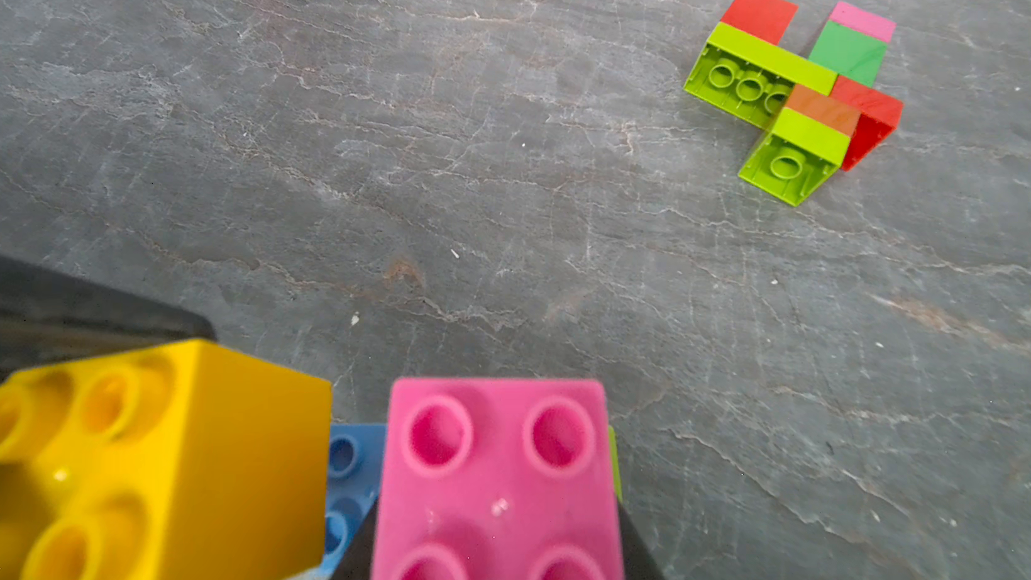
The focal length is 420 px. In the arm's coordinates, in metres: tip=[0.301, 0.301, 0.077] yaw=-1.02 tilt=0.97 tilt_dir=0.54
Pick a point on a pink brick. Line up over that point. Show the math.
Pink brick: pixel (495, 497)
Spot straight below the gripper: (495, 486)
Error right in the picture ≈ -0.001 m
Error up in the picture ≈ -0.002 m
Picture right, in the arm's axes = (cos(yaw), sin(yaw)) = (cos(-1.02), sin(-1.02)) = (0.523, -0.852)
Picture up, in the arm's axes = (-sin(yaw), cos(yaw)) = (0.852, 0.523)
Move = error right * picture right + error up * picture up = -0.001 * (0.523, -0.852) + (-0.002) * (0.852, 0.523) = (-0.002, 0.000) m
Goal = tip + move = (0.301, 0.301) + (-0.002, 0.000) = (0.299, 0.301) m
Length of the move = sqrt((-0.002)^2 + 0.000^2) = 0.002 m
Already lined up (within 0.02 m)? 0.002 < 0.02, so yes
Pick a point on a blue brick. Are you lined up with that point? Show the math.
Blue brick: pixel (349, 477)
Spot straight below the gripper: (495, 486)
Error right in the picture ≈ -0.036 m
Error up in the picture ≈ 0.002 m
Picture right, in the arm's axes = (cos(yaw), sin(yaw)) = (cos(-1.02), sin(-1.02)) = (0.523, -0.852)
Picture up, in the arm's axes = (-sin(yaw), cos(yaw)) = (0.852, 0.523)
Move = error right * picture right + error up * picture up = -0.036 * (0.523, -0.852) + 0.002 * (0.852, 0.523) = (-0.017, 0.032) m
Goal = tip + move = (0.301, 0.301) + (-0.017, 0.032) = (0.284, 0.333) m
Length of the move = sqrt((-0.017)^2 + 0.032^2) = 0.036 m
Lined up (within 0.02 m)? 0.036 >= 0.02, so no
